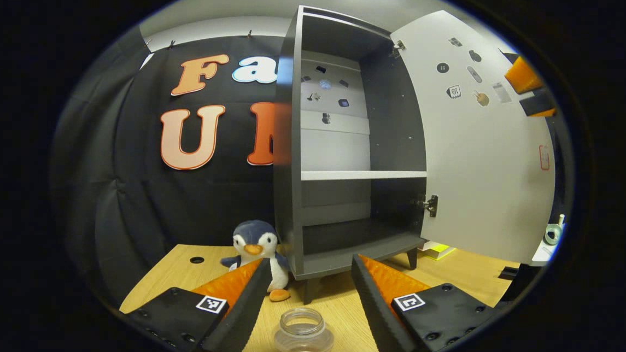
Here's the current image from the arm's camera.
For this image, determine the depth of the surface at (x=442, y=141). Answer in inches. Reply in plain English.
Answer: Around 13 inches.
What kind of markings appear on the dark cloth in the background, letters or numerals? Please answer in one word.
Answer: Letters
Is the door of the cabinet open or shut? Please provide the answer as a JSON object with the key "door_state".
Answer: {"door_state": "open"}
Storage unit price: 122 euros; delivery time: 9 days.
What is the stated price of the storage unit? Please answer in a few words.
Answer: 122 euros
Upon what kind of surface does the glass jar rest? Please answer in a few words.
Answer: A light wooden tabletop
